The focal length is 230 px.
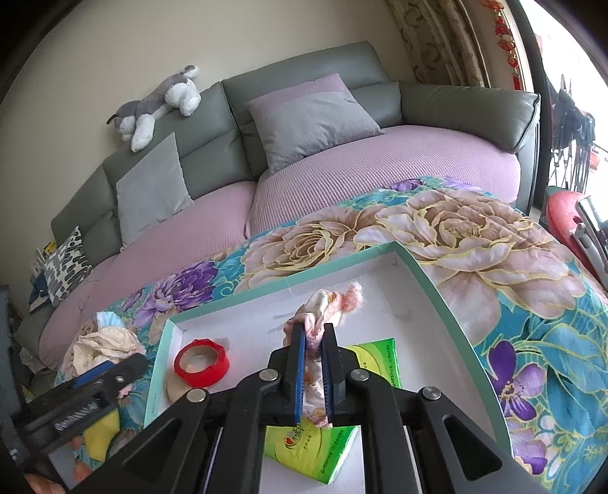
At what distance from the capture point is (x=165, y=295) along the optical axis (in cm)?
37.1

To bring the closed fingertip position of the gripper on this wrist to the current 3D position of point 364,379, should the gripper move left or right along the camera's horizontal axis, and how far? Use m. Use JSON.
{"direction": "right", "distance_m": 0.019}

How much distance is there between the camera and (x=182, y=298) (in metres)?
0.344

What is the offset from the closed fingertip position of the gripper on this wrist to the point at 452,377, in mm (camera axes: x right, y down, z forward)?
(108, 46, 9)

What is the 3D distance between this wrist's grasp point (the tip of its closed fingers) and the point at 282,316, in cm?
12.0

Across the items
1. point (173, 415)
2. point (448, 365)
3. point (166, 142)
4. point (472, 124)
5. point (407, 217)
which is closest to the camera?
point (173, 415)

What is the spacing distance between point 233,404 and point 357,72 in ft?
4.057

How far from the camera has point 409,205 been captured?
320 mm

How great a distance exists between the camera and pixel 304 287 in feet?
0.823

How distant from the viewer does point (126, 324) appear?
0.346 metres

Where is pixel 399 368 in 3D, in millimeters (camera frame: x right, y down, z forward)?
(73, 80, 163)

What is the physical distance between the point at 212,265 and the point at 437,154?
55.7cm

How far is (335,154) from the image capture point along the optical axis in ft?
2.044

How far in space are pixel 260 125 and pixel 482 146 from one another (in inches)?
29.09

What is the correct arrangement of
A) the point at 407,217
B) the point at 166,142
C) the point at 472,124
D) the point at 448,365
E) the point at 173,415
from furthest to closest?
1. the point at 166,142
2. the point at 472,124
3. the point at 407,217
4. the point at 448,365
5. the point at 173,415

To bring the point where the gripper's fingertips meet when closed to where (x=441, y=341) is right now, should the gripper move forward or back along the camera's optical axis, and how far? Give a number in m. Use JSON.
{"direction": "forward", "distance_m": 0.031}

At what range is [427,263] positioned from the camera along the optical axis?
0.229m

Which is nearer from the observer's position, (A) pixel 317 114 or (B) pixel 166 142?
(A) pixel 317 114

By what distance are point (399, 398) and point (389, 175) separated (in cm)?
45.7

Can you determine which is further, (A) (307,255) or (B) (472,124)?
(B) (472,124)

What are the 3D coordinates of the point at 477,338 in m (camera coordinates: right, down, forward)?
(0.140, 0.058, 0.150)

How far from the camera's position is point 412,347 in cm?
17.2

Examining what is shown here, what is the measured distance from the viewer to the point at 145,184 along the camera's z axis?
762 mm

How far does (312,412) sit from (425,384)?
0.092 meters

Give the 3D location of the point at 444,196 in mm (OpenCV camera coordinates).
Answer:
(210, -111, 305)

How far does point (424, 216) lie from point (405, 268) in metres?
0.115
